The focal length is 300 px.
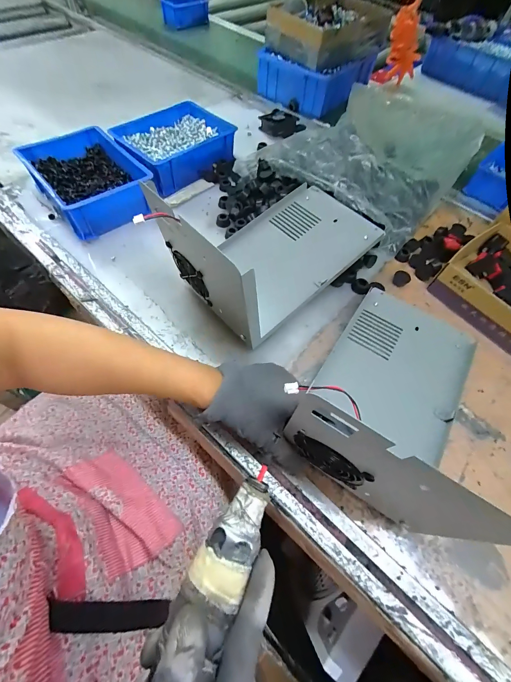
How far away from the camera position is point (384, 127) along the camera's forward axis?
0.626 metres

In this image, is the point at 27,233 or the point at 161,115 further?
the point at 161,115

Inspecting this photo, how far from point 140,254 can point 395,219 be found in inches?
15.93

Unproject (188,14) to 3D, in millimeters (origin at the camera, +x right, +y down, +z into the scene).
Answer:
(-239, -1153, 1054)

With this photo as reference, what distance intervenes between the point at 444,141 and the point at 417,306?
16.54 inches

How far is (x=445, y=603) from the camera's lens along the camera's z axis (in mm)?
273

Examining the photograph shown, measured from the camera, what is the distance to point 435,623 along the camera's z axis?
0.862 ft

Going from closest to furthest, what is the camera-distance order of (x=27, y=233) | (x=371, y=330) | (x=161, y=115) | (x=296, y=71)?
(x=371, y=330)
(x=27, y=233)
(x=161, y=115)
(x=296, y=71)

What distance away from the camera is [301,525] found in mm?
296

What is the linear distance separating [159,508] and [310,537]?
7.27 inches

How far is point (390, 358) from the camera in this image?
386 mm

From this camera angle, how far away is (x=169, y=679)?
167 mm

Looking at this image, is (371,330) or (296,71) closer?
(371,330)

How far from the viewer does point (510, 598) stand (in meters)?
0.278

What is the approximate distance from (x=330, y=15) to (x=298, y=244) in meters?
0.683

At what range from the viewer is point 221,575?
0.199 metres

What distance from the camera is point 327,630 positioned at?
47.4 centimetres

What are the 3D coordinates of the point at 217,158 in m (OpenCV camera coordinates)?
(-0.074, -0.356, 0.582)

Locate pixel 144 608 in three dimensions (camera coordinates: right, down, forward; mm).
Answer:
(-107, 260, 290)

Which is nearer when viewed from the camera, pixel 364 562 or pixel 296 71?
pixel 364 562

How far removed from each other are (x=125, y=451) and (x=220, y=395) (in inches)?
8.14

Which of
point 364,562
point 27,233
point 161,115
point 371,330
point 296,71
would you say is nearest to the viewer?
point 364,562

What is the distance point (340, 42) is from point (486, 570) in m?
0.949
